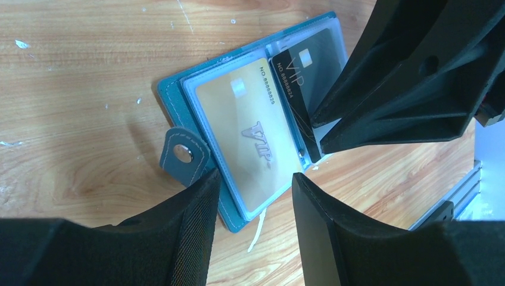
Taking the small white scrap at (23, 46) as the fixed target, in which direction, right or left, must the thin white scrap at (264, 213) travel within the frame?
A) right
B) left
B) left
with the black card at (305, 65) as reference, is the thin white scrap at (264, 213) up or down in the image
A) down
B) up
A) down
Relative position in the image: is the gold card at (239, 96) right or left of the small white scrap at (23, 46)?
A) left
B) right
B) right
